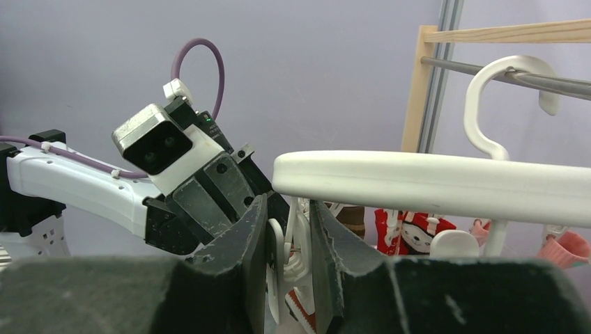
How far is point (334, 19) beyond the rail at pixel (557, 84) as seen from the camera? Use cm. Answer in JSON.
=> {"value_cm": 47.2}
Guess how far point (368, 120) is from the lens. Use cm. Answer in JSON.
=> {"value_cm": 75.9}
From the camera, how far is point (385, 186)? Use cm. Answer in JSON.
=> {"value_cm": 9.2}
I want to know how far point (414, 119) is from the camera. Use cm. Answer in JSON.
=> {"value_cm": 48.0}
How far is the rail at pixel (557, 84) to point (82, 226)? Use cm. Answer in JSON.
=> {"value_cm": 94.7}
